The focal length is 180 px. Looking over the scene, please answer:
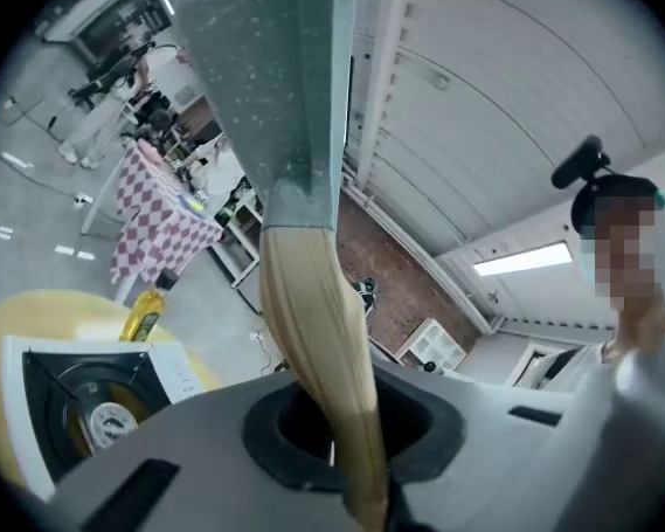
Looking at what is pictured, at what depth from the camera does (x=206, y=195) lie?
1.167m

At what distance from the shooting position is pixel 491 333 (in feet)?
7.709

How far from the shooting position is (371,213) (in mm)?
2947

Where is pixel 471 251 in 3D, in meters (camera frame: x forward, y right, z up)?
(2.099, 1.989, 0.215)

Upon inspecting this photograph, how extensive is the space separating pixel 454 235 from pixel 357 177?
1.846 m

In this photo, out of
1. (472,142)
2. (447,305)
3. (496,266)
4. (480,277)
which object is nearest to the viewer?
(472,142)

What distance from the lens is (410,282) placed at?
2.856 metres

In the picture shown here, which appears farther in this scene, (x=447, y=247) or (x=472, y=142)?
(x=447, y=247)

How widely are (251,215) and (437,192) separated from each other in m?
3.108

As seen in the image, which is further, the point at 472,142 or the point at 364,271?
the point at 364,271

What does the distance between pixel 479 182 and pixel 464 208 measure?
0.453m

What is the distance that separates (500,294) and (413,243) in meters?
1.693

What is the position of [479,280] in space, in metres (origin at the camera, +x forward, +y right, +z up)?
(2.348, 2.420, -0.221)

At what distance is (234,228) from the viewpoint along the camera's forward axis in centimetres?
261.3

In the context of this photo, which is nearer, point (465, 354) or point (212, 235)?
point (212, 235)

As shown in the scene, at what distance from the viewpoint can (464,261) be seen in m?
2.376

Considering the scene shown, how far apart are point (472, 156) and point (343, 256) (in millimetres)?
2318

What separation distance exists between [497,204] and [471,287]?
1.827 m

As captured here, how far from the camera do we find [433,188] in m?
2.011

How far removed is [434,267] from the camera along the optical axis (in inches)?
101.11

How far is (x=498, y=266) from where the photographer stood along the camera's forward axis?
141.6 centimetres

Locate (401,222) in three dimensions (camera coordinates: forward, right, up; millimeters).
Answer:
(3188, 1318, 843)

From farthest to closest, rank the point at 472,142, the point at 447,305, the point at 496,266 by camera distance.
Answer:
the point at 447,305 → the point at 496,266 → the point at 472,142
